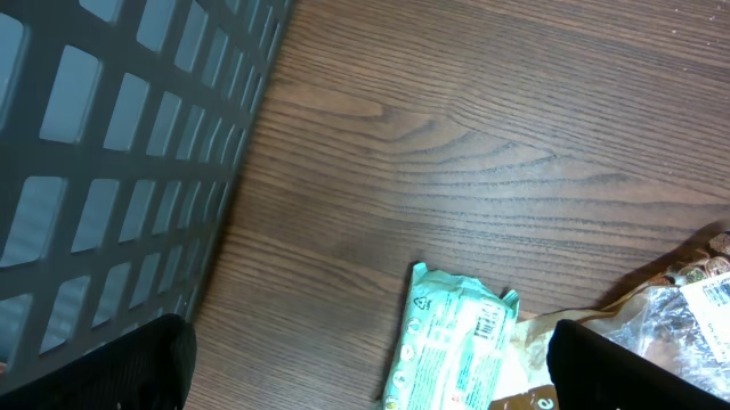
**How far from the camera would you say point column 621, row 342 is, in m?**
The depth is 0.242 metres.

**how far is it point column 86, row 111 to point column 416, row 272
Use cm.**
It's about 21.8 centimetres.

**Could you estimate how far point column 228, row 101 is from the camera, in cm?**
It's roughly 20.3 centimetres from the lens.

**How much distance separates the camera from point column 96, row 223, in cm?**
Roughly 12.5 centimetres.

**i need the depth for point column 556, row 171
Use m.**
Approximately 0.274 metres.

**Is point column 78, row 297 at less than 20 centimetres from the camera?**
yes

